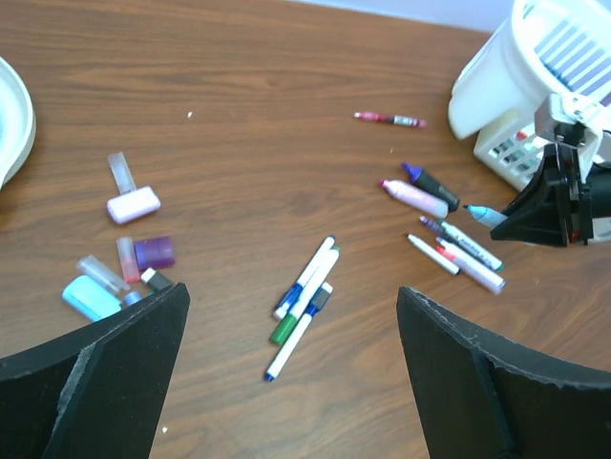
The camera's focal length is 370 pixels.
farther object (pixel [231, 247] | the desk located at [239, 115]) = the desk located at [239, 115]
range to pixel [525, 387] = 6 cm
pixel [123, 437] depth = 10 cm
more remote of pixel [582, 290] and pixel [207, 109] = pixel [582, 290]
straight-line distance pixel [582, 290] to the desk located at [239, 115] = 57 cm
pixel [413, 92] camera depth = 59 cm
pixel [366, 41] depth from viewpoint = 59 cm
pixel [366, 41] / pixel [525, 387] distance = 62 cm
